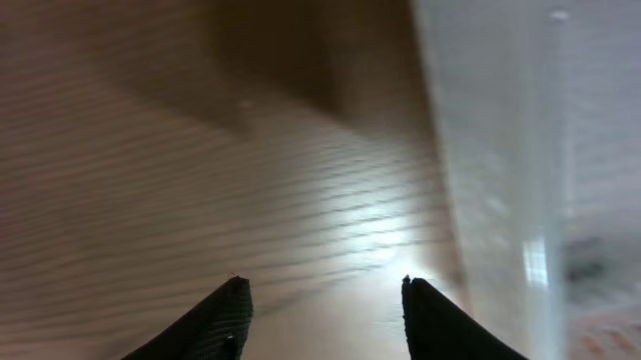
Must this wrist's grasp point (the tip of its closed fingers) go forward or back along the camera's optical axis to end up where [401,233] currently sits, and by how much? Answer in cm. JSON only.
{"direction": "forward", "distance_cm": 6.5}

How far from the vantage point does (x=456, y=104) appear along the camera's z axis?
137 mm

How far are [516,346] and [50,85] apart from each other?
269 mm

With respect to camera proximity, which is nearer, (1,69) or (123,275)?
(1,69)

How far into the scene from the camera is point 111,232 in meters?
0.162

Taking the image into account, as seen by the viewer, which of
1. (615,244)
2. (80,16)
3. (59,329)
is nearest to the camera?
(80,16)

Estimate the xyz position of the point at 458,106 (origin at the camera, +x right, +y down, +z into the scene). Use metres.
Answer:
(0.057, -0.031, 0.137)

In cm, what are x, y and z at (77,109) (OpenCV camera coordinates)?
(-10.7, -3.1, 14.0)

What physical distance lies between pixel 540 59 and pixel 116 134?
0.183 m

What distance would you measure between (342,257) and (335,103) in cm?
7.7

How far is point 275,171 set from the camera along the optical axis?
0.492 feet

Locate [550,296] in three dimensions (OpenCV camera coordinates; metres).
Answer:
(0.122, 0.062, 0.173)

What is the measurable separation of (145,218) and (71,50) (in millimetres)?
78

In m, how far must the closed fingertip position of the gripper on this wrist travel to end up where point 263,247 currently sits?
0.075

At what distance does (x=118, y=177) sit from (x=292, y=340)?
0.127 metres

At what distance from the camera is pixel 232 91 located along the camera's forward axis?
137 millimetres

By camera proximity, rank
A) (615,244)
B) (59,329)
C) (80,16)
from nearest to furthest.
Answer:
(80,16), (615,244), (59,329)

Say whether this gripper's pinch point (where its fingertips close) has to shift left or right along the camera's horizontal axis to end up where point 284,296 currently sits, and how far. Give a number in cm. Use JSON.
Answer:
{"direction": "left", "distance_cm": 2.0}

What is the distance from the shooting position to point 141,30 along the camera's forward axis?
0.423 ft

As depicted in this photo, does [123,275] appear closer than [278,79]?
No

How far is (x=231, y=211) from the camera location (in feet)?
0.515

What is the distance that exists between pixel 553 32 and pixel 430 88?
0.051 metres

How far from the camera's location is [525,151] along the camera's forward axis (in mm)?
144

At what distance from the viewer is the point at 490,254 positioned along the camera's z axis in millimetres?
164

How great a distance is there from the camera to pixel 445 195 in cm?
15.3

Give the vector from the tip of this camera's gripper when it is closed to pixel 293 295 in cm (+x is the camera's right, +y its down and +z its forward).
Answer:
(-1.5, 2.8, 7.9)

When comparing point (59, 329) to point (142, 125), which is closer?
point (142, 125)
